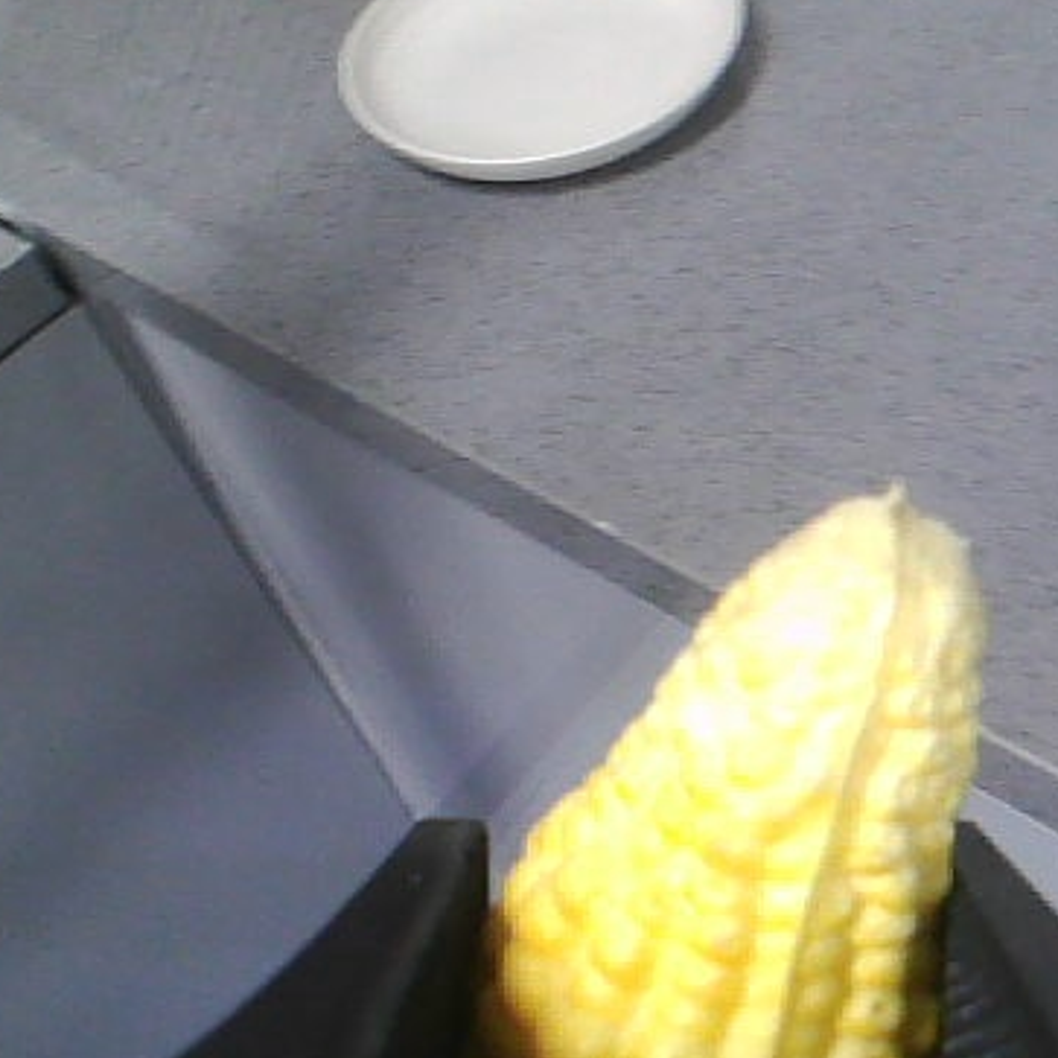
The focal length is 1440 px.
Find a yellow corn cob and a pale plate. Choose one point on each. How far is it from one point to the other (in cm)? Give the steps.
Yellow corn cob: pixel (706, 1041), depth ≈ 9.7 cm
Pale plate: pixel (543, 45), depth ≈ 73.9 cm
Offset across the image ≈ 30.8 cm
Depth offset = 73.9 − 9.7 = 64.2 cm
Total distance = √(offset across the image² + depth offset²) = √(30.8² + 64.2²) = 71.2 cm
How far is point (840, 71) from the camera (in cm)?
70.1
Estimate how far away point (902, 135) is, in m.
0.664
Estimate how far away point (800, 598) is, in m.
0.105
